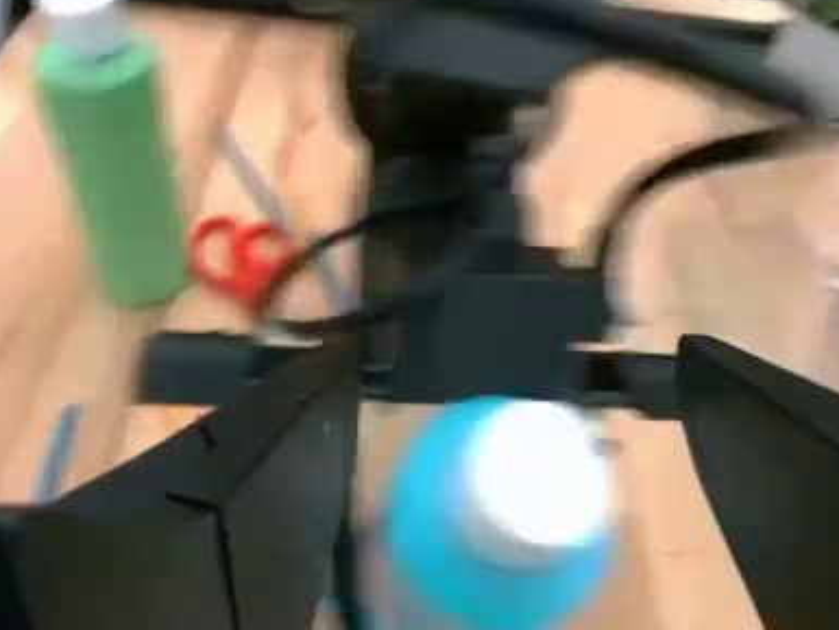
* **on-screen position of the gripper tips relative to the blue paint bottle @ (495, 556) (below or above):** Above
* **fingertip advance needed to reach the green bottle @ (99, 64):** 0.197 m
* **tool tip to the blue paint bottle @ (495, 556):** 0.042 m
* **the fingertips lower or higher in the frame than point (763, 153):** Lower
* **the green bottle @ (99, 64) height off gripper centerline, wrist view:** Up 0.023 m
